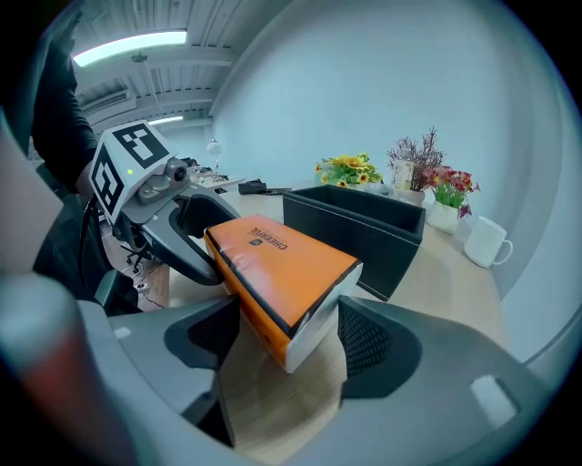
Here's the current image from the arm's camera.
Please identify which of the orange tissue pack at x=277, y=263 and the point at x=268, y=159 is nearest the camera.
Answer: I'd say the orange tissue pack at x=277, y=263.
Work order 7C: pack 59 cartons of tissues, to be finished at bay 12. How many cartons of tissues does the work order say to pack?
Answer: The work order says to pack 59 cartons of tissues.
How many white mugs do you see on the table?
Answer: There is one white mug on the table.
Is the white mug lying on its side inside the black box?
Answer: No, the white mug is standing on the table outside the box.
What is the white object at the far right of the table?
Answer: A white mug.
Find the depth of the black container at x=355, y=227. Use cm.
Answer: Its depth is about 14.8 cm.
